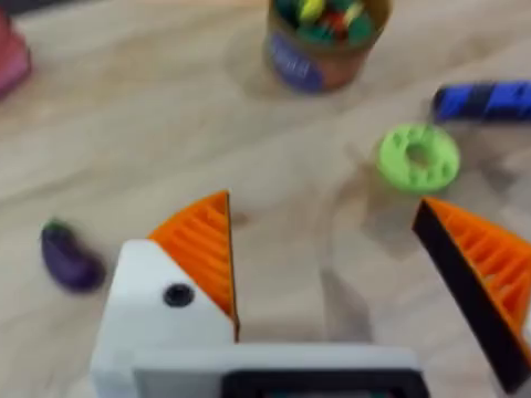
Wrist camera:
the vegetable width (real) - 46 millimeters
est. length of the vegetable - 84 millimeters
